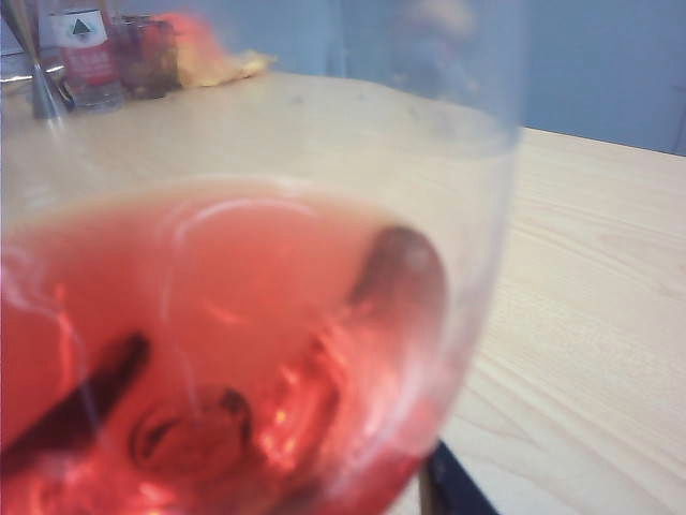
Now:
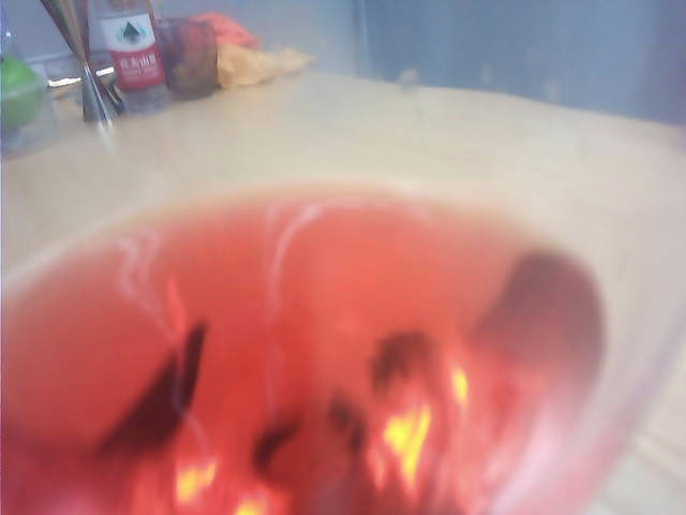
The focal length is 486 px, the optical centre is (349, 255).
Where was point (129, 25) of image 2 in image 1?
[78, 22]
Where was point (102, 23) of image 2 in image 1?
[51, 19]
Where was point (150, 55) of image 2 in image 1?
[102, 53]
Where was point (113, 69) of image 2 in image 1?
[62, 66]
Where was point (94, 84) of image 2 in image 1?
[45, 81]
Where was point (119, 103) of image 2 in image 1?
[69, 100]
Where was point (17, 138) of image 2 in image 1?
out of view
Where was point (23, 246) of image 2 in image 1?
out of view
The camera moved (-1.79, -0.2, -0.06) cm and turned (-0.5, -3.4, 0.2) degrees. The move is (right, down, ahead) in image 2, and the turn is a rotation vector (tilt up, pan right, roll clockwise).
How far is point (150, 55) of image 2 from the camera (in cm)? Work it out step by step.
Same point in image 1: (102, 53)
Lens distortion: small
With the camera's turn undone = (102, 53) rotated by (0.5, 3.4, -0.2) degrees = (136, 54)
Parallax in x = 136 - 150 = -14 px
Pixels from centre = 136 - 349 = -213 px
Depth = (focal length · move right - pixels from centre · move ahead) / parallax = (486 · (-1.79) - (-213) · (-0.06)) / (-14) = (-869.94 - 12.78) / (-14) = -882.72 / (-14) = 63.1 cm
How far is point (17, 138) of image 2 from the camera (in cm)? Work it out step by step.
Same point in image 1: out of view, so can't triangulate
Estimated depth ≈ 56.8 cm
